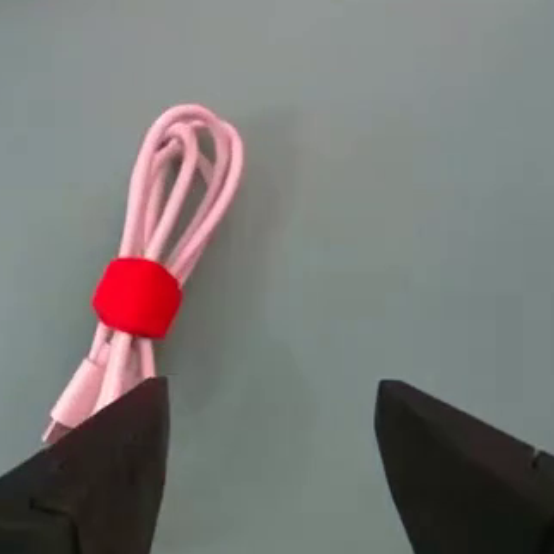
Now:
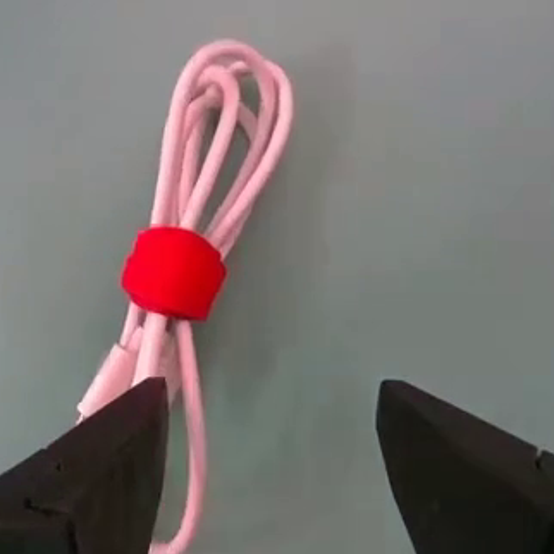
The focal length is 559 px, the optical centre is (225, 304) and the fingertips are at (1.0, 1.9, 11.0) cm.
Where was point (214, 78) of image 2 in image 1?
[176, 132]
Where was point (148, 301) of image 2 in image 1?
[115, 322]
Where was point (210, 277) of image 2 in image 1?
[170, 302]
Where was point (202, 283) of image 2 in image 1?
[162, 306]
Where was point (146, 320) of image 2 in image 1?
[113, 337]
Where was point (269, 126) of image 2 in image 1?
[223, 173]
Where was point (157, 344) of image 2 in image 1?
[123, 359]
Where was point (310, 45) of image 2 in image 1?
[258, 105]
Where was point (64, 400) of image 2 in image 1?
[33, 408]
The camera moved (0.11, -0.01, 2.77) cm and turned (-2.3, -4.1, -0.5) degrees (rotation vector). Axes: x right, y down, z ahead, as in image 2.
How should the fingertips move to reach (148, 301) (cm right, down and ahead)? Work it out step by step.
Same point in image 1: (115, 322)
Lens distortion: small
Corrected for the turn = (115, 322) rotated by (2.3, 4.1, 0.5) degrees = (156, 299)
Parallax in x = 156 - 148 = 8 px, too small to triangulate
Depth by eye ≈ 13.4 cm
Right of the camera = (x - centre x) · depth / focal length = (148 - 225) · 13.4 / 559 = -1.8 cm
Down from the camera = (y - centre y) · depth / focal length = (301 - 304) · 13.4 / 559 = -0.1 cm
From the fingertips = (right, down, depth) - fingertips = (-1.8, -0.1, 13.4) - (1.0, 1.9, 11.0) = (-2.8, -2.0, 2.4) cm
Between the fingers? no
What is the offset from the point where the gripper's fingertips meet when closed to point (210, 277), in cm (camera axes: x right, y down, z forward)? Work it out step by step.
Same point in image 1: (170, 302)
Lens distortion: small
Corrected for the turn = (170, 302) rotated by (2.3, 4.1, 0.5) degrees = (210, 279)
Parallax in y = 279 - 277 = 2 px, too small to triangulate
Depth by eye ≈ 13.8 cm
Right of the camera = (x - centre x) · depth / focal length = (210 - 225) · 13.8 / 559 = -0.4 cm
Down from the camera = (y - centre y) · depth / focal length = (277 - 304) · 13.8 / 559 = -0.7 cm
From the fingertips = (right, down, depth) - fingertips = (-0.4, -0.7, 13.8) - (1.0, 1.9, 11.0) = (-1.4, -2.6, 2.8) cm
Between the fingers? no
